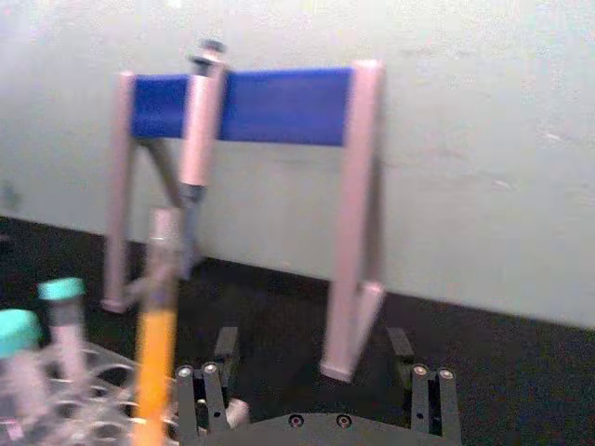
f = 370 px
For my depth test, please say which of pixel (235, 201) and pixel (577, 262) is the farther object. Pixel (235, 201)
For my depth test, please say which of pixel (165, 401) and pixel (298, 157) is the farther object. Pixel (298, 157)
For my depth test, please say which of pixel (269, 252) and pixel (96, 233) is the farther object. Pixel (96, 233)
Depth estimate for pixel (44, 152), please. 66.6cm
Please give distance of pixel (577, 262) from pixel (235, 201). 41.8cm
